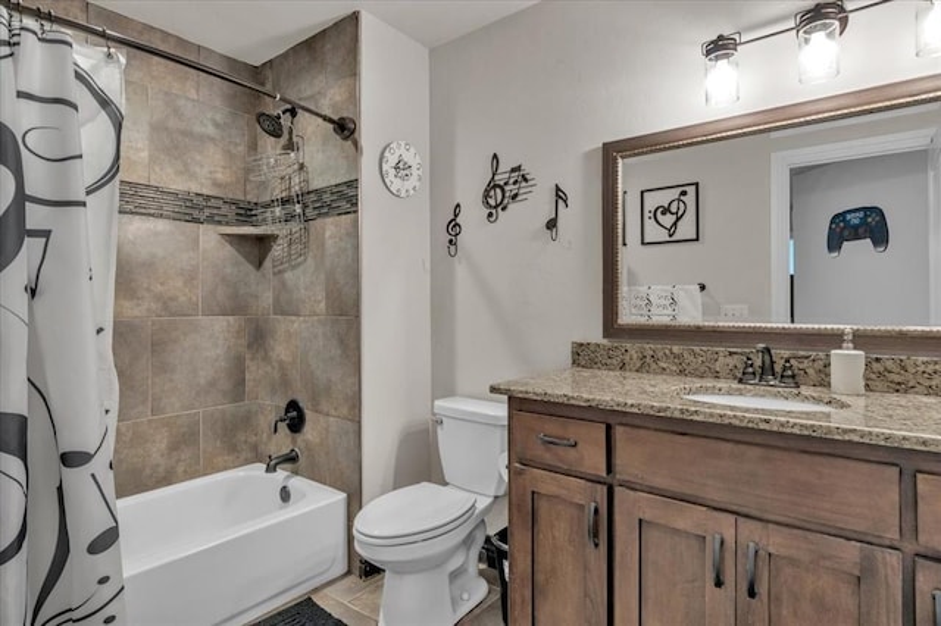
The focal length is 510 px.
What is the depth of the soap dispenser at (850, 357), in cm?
137.2
